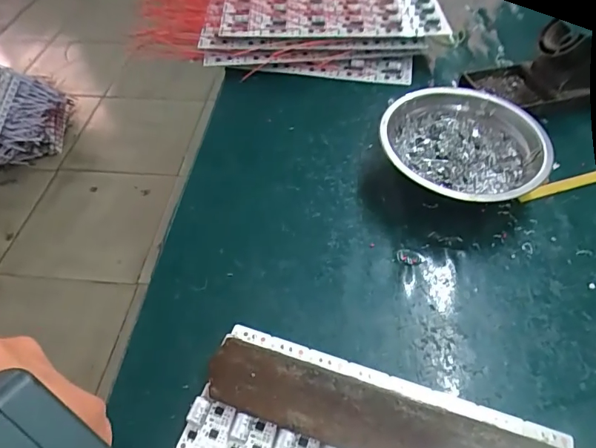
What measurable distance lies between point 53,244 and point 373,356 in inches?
53.08

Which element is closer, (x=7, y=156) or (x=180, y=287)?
(x=180, y=287)

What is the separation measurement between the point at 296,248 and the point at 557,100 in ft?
0.933

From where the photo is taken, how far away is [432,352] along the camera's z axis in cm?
27.4

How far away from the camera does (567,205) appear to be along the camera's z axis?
0.345 m

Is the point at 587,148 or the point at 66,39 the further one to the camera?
the point at 66,39

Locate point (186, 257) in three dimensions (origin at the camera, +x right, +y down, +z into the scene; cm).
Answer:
(-8.1, 2.4, 32.0)

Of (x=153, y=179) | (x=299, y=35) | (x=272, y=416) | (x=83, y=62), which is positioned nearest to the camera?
(x=272, y=416)

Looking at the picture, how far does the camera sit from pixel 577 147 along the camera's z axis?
38.1 cm

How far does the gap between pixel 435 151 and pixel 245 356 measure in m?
0.230

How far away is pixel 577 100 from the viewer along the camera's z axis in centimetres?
40.1

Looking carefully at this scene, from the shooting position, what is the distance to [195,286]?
0.307 metres

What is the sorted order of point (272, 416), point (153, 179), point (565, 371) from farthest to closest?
point (153, 179) → point (565, 371) → point (272, 416)

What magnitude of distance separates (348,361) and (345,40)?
12.10 inches

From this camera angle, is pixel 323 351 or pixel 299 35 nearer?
pixel 323 351

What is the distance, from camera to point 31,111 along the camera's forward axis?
151.5 centimetres

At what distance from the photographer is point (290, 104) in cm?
43.2

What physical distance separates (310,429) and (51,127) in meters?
1.599

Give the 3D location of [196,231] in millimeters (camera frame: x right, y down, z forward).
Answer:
(-77, 6, 335)

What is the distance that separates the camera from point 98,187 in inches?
55.87

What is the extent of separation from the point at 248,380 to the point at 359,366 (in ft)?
0.223

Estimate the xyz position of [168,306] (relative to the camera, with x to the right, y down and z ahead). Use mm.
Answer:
(-88, 56, 300)

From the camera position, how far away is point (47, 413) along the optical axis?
0.445 ft
